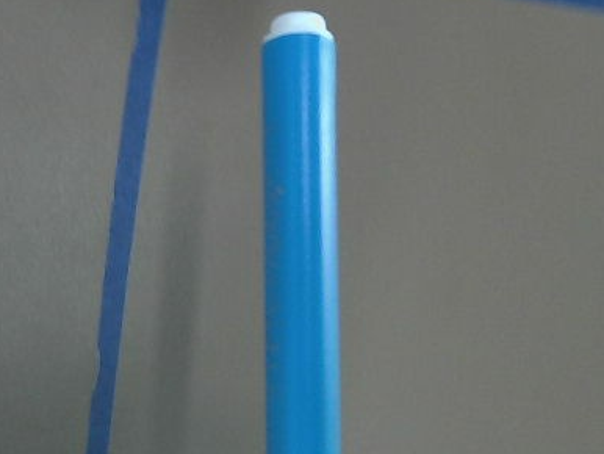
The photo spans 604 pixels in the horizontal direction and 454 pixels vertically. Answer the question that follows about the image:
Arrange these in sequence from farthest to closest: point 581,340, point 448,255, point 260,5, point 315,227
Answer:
point 581,340
point 448,255
point 260,5
point 315,227

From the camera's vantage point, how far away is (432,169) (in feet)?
1.09

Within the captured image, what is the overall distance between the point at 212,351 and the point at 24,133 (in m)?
0.14

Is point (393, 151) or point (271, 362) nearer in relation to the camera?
point (271, 362)

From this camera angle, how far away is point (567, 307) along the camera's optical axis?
0.40 m

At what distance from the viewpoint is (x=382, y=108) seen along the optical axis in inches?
12.29

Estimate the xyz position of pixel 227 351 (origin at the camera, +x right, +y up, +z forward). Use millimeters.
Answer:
(-36, -61, 352)

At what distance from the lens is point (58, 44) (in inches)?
10.33

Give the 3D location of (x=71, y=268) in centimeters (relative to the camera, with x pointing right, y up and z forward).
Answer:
(-10.1, -1.8, 30.8)

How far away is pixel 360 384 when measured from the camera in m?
0.39

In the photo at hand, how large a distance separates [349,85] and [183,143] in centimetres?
7.3

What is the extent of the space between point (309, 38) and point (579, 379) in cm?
35.5

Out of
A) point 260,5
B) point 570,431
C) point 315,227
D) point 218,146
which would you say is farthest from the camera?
point 570,431

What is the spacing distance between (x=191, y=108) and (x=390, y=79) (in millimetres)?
85

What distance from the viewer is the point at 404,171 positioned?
330 mm

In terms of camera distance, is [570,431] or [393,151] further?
[570,431]

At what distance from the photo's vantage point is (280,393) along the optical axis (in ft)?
0.46

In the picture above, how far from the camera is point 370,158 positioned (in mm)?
322

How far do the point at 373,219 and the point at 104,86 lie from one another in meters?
0.14

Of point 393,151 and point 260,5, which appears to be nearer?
point 260,5

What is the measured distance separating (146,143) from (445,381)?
214 mm

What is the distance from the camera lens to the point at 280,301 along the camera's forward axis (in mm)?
138

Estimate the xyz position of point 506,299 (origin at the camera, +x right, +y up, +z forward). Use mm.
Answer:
(105, -38, 384)
